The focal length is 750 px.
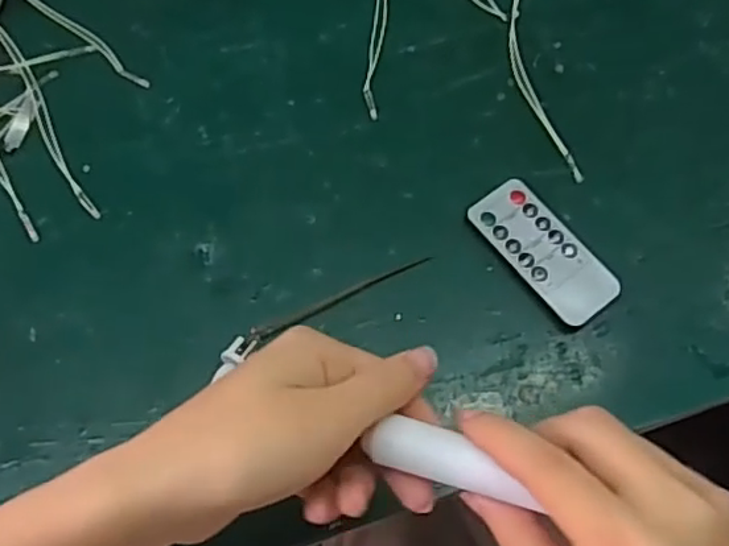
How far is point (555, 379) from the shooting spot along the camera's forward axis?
37.3 centimetres

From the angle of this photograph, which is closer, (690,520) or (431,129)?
(690,520)

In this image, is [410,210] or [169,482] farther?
[410,210]

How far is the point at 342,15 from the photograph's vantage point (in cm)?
45.9

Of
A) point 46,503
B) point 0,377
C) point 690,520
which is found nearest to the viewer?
point 690,520

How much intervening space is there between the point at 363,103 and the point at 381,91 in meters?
0.013

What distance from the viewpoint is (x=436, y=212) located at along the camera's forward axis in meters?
0.407

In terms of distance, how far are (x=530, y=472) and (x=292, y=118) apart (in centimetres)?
26.0

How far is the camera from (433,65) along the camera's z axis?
0.449 metres

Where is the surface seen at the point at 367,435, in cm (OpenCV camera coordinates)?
(0.1, 6.1, 28.1)

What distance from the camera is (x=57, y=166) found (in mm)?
409

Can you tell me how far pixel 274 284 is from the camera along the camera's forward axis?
1.273 feet

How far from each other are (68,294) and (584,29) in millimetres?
338

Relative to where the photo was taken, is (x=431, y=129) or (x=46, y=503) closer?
(x=46, y=503)

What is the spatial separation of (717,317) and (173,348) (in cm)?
28.1

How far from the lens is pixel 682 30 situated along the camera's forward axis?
0.469m

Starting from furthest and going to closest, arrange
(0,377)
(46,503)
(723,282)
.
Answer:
1. (723,282)
2. (0,377)
3. (46,503)

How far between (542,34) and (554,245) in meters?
0.146

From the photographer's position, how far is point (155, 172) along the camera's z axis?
41.3 cm

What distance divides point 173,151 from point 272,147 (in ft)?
0.180

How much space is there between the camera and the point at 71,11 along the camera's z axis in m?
0.451

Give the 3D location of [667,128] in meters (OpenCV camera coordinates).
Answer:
(0.176, -0.084, 0.438)

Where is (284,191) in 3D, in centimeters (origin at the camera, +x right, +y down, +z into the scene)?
(-4.4, -4.4, 41.1)
